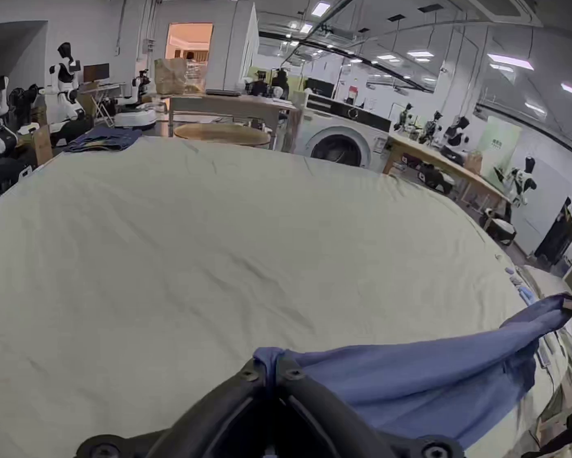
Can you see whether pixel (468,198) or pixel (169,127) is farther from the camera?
pixel (468,198)
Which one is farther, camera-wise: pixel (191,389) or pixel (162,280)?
pixel (162,280)
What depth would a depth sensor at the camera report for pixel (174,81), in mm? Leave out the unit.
1136
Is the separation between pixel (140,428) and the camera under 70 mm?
No
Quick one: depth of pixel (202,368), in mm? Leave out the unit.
207
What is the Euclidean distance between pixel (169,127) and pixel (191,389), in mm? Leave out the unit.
1786
